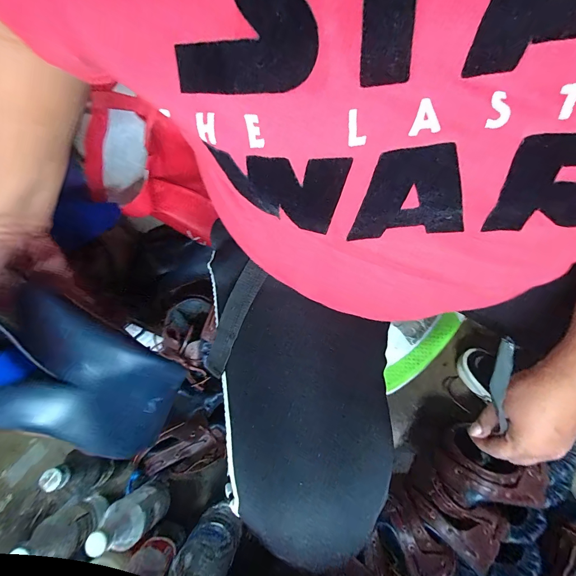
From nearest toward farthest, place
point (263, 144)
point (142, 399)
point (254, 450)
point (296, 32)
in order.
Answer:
point (296, 32), point (263, 144), point (254, 450), point (142, 399)

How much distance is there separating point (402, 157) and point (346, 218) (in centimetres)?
3.8

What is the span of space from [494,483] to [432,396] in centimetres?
20.7

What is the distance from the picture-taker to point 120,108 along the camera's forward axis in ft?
1.84

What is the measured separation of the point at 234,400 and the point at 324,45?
0.810 feet

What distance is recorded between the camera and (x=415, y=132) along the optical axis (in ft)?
0.41

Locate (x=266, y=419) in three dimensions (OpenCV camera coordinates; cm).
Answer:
(-1.7, 10.6, 25.9)

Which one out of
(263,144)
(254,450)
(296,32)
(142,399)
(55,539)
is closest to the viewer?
(296,32)

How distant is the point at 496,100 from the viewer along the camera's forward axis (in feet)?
0.39

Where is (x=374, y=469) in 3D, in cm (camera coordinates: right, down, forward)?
(7.3, 15.3, 27.1)

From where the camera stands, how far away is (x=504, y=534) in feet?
1.67

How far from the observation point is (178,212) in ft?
1.86

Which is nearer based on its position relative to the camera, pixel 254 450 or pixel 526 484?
pixel 254 450

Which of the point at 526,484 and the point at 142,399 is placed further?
the point at 526,484

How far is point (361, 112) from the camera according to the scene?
125 mm

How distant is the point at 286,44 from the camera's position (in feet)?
0.39

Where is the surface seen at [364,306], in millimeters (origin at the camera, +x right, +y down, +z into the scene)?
(60, 15, 254)

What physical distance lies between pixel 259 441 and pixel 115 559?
1.390 feet

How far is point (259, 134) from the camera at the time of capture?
13.9cm

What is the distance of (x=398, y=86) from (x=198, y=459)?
66.7 centimetres

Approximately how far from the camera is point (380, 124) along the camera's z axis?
126mm

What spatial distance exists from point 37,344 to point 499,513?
2.233ft

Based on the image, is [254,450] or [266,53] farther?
[254,450]
